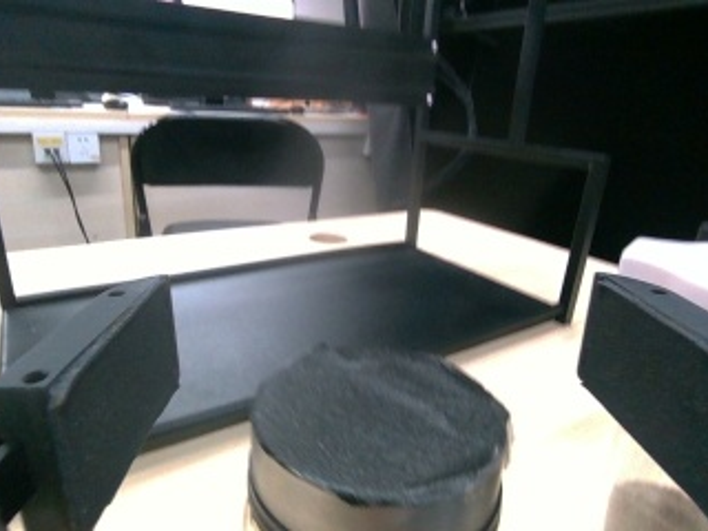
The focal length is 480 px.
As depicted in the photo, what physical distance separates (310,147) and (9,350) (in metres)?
0.968

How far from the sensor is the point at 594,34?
1.221 m

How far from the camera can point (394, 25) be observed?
154.9cm

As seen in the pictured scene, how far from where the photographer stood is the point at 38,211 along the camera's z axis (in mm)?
1353

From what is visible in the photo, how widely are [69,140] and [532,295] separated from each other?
1.392 metres

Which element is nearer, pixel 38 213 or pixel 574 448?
pixel 574 448

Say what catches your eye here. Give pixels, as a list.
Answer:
- dark-lidded cup [377,443]

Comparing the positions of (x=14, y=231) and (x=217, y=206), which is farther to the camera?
(x=217, y=206)

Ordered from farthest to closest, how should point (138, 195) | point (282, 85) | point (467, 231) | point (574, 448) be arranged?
point (138, 195), point (467, 231), point (282, 85), point (574, 448)

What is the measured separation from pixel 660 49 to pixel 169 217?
1.434m

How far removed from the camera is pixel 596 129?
1267 mm

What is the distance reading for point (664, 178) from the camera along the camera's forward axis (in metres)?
1.148

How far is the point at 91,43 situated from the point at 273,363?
0.772 ft

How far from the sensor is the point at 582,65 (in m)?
1.259

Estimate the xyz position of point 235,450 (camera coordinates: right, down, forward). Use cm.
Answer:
(-6.3, 9.8, 25.1)

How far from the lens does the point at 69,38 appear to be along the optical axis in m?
0.289

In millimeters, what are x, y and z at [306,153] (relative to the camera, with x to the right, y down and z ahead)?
(-120, -278, 1196)

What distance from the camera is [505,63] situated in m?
1.471
